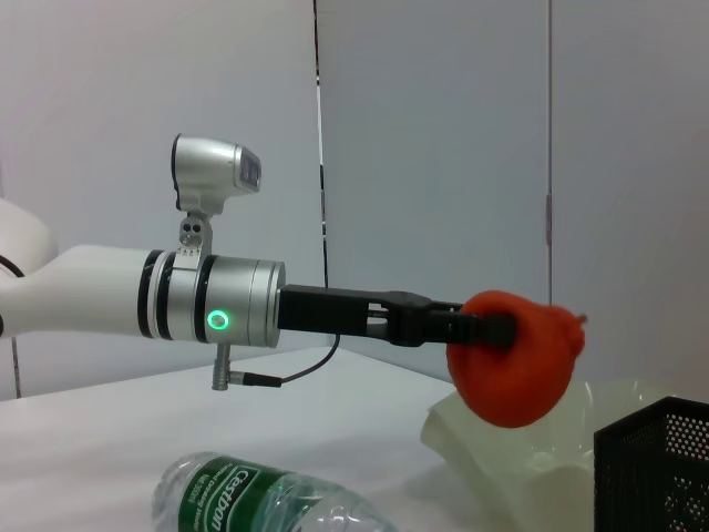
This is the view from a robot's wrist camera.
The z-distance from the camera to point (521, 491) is 38.9 centimeters.
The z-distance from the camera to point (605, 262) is 58.8 centimeters.
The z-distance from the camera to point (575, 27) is 59.2 centimeters.
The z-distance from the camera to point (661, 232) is 54.2 centimeters.
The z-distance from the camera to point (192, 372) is 85.8 centimeters.
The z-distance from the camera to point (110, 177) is 82.0 centimeters.
